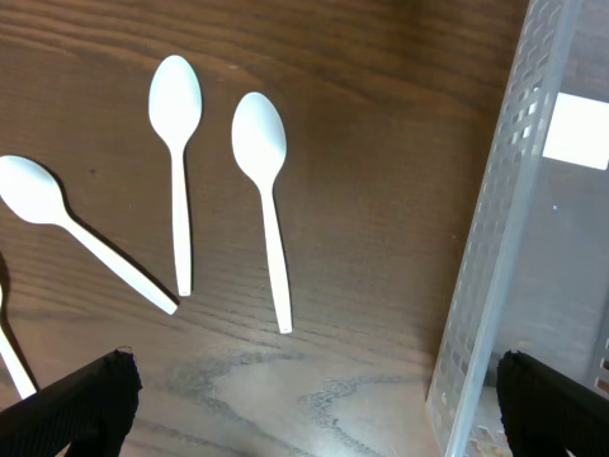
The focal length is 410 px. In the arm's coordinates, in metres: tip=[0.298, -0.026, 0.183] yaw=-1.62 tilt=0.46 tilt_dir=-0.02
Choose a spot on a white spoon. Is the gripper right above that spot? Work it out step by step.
White spoon: pixel (175, 100)
Where the gripper would land: (314, 277)
Offset right in the picture ≈ -0.098 m
Offset up in the picture ≈ 0.121 m
Picture right, in the arm's axes = (cos(yaw), sin(yaw)) = (cos(-1.62), sin(-1.62)) = (-0.049, -0.999)
Picture up, in the arm's axes = (-sin(yaw), cos(yaw)) = (0.999, -0.049)
Move = offset right × picture right + offset up × picture up = -0.098 × (-0.049, -0.999) + 0.121 × (0.999, -0.049) = (0.126, 0.092) m
Goal = tip + move = (0.298, -0.026) + (0.126, 0.092) = (0.424, 0.066) m
Distance to move = √(0.126² + 0.092²) = 0.156 m
Lined up (within 0.02 m)? 0.156 ≥ 0.02, so no
